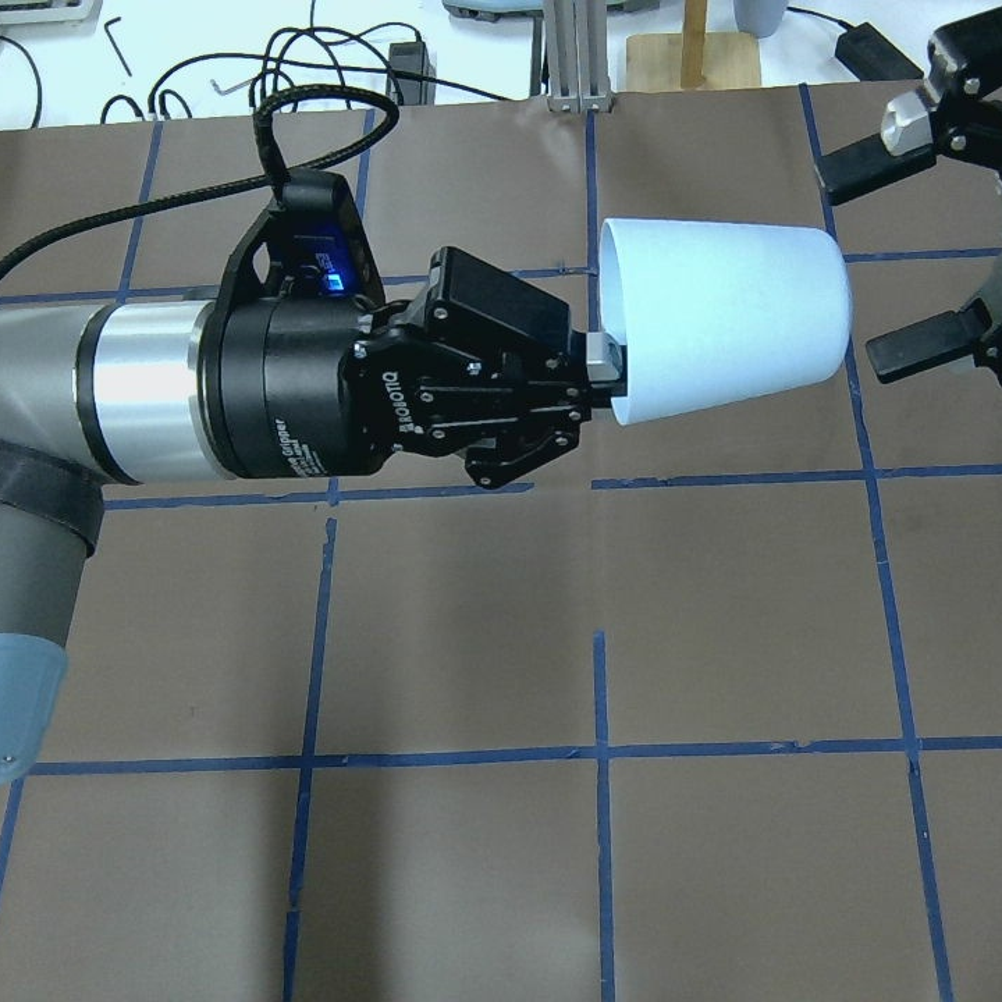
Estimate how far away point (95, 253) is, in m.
1.034
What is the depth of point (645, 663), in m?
0.814
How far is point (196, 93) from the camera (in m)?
1.220
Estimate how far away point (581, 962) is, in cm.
72.0
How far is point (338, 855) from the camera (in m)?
0.766
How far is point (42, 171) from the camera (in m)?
1.085
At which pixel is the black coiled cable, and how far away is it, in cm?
(294, 48), 122.0 cm
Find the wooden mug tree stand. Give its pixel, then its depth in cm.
(696, 57), 114.6 cm
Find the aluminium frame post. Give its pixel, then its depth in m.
(578, 31), 0.973 m
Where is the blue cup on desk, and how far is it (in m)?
(757, 18), 1.179 m
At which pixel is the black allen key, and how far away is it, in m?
(112, 39), 1.281 m
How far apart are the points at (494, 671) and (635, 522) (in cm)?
18.0
